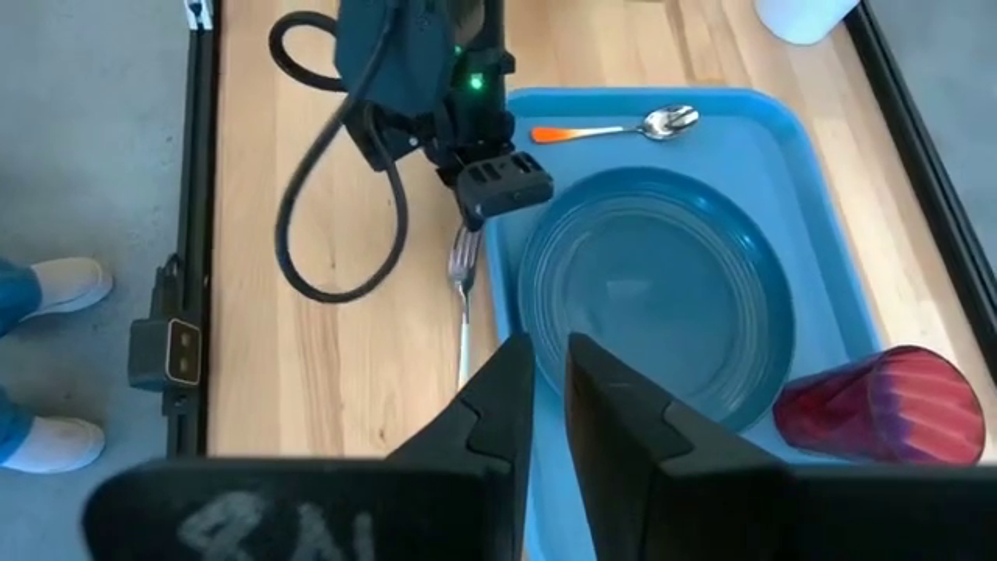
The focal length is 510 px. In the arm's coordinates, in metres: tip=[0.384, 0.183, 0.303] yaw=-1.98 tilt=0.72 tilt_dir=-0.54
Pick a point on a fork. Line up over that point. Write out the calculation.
Fork: pixel (461, 265)
Going straight down, the gripper lands at: (462, 440)
Error right in the picture ~ -0.005 m
Error up in the picture ~ 0.140 m
Picture right, in the arm's axes = (cos(yaw), sin(yaw)) = (cos(-1.98), sin(-1.98)) = (-0.398, -0.917)
Picture up, in the arm's axes = (-sin(yaw), cos(yaw)) = (0.917, -0.398)
Move = error right * picture right + error up * picture up = -0.005 * (-0.398, -0.917) + 0.140 * (0.917, -0.398) = (0.130, -0.051) m
Target = tip + move = (0.384, 0.183) + (0.130, -0.051) = (0.514, 0.132) m
Distance to move = sqrt(0.130**2 + (-0.051)**2) = 0.140 m
Lined up before moving (within 0.02 m)? 0.140 >= 0.02, so no
